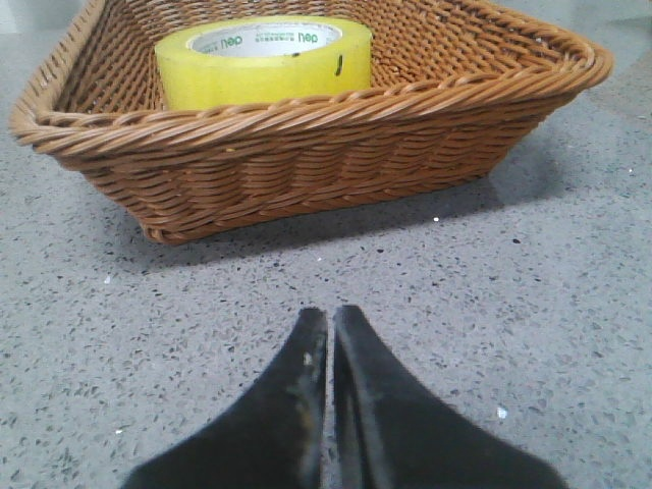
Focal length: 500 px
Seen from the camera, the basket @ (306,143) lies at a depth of 18.9 centimeters.
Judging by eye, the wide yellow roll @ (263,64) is 22.3 centimeters from the camera.
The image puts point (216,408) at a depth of 15.5 centimeters.
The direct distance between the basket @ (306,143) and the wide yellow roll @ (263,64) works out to 5.7 centimeters.
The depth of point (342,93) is 18.4 centimeters.
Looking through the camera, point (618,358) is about 16.6 centimeters away.
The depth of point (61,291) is 19.9 centimeters.
